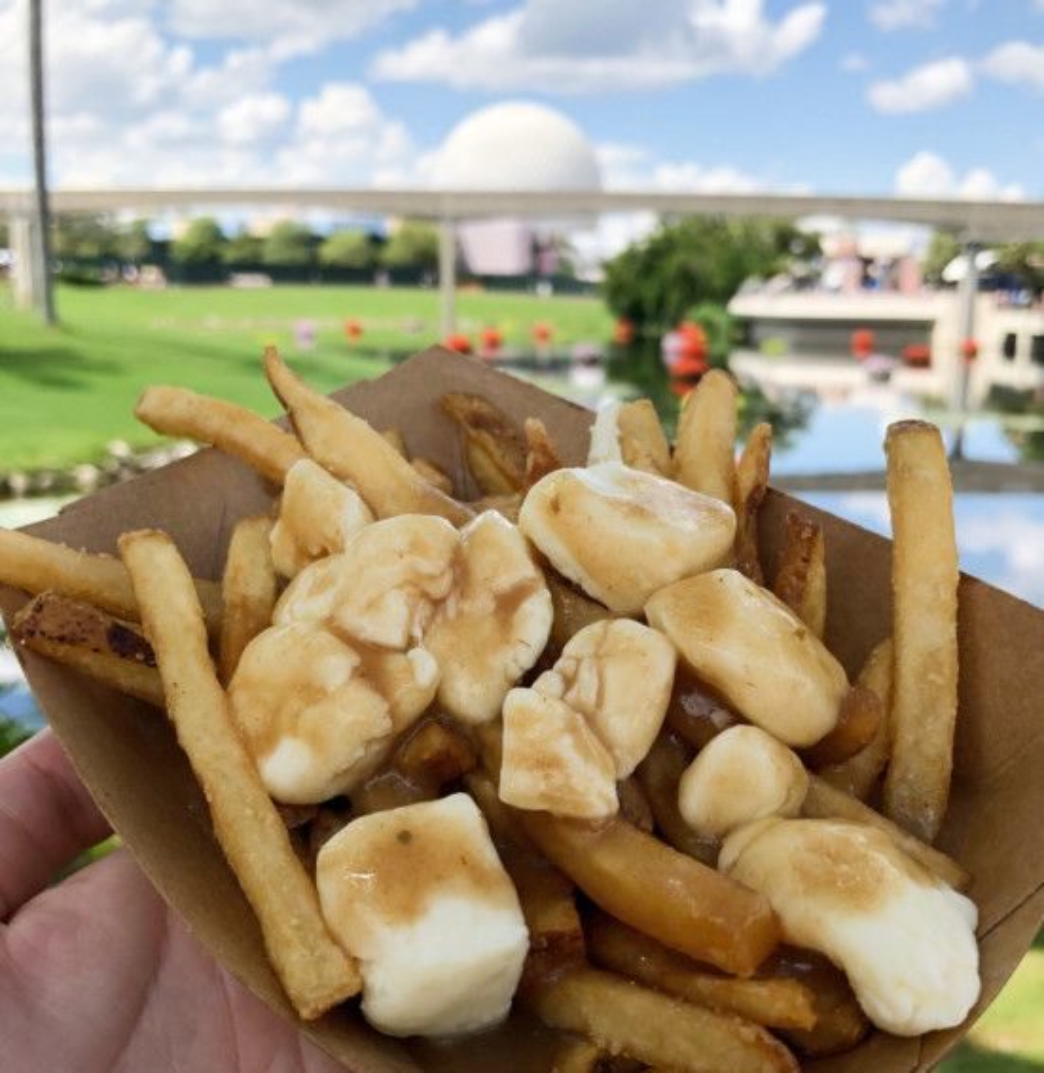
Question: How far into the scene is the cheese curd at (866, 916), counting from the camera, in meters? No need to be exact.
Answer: 0.26

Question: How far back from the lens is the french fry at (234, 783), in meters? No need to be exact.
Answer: 0.27

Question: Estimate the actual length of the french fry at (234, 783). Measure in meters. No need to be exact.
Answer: 0.08

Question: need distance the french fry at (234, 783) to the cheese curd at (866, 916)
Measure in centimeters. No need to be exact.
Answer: 10

